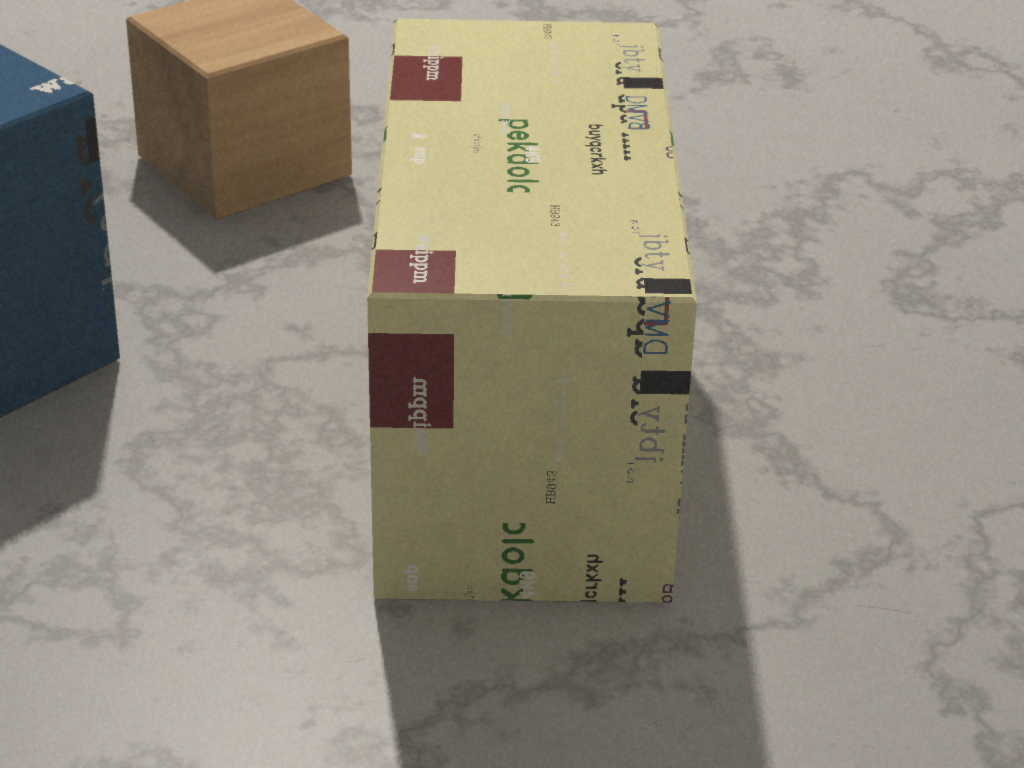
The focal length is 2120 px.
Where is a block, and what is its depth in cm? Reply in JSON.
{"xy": [240, 100], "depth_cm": 53.6}
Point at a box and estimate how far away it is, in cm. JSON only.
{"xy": [528, 316], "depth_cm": 38.9}
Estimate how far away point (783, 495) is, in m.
0.459
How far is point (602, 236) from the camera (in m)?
0.404
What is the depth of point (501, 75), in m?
0.460
